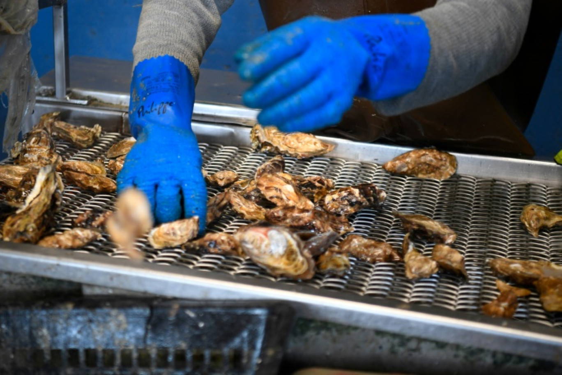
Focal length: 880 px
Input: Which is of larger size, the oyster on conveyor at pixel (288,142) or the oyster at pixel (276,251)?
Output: The oyster on conveyor
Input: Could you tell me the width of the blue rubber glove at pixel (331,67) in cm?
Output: 11.5 centimeters
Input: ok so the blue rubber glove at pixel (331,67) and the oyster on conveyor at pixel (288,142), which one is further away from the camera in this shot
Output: The oyster on conveyor
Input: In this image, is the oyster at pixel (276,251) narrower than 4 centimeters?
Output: Nope
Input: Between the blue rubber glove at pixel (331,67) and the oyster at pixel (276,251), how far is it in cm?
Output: 22.3 centimeters
